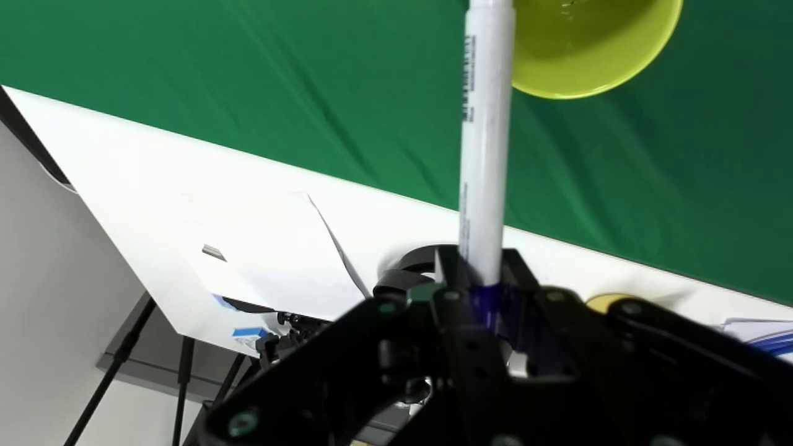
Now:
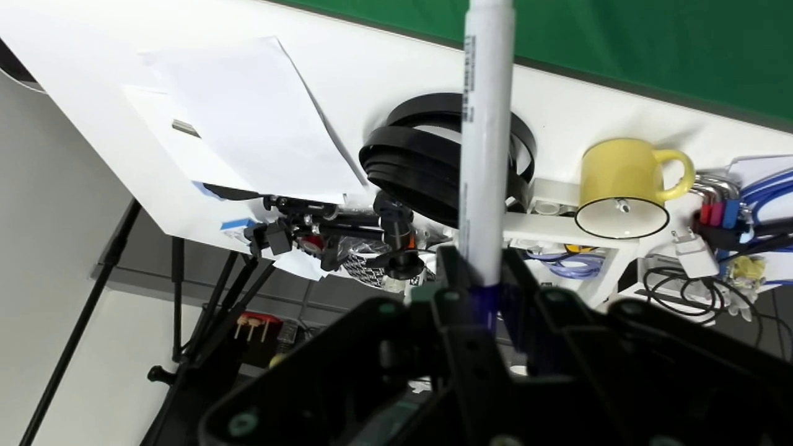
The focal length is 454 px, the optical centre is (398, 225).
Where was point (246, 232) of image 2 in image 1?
[258, 344]
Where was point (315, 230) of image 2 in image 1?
hidden
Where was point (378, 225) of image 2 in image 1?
hidden
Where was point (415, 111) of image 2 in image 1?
[424, 260]
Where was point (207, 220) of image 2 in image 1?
[221, 325]
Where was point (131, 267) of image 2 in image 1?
[140, 360]
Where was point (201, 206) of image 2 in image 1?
[217, 314]
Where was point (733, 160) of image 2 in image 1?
[727, 320]
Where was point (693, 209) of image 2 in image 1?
hidden
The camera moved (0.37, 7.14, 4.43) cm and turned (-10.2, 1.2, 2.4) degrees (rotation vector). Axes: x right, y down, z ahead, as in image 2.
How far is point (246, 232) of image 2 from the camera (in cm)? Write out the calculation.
In image 1: (258, 344)
Lens distortion: small
Without the rotation = (258, 344) rotated by (10.2, -1.2, -2.4) degrees = (255, 267)
Disparity in y = 267 - 232 = 35 px
Pixels from centre = 267 - 225 = 42 px
Depth = (focal length × move down - pixels from centre × move ahead) / disparity = (454 × 7.14 - 42 × 4.43) / 35 = (3241.56 - 186.06) / 35 = 3055.5 / 35 = 87.3 cm
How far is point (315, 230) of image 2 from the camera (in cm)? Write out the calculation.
In image 1: hidden, so can't triangulate
Depth ≈ 86.6 cm
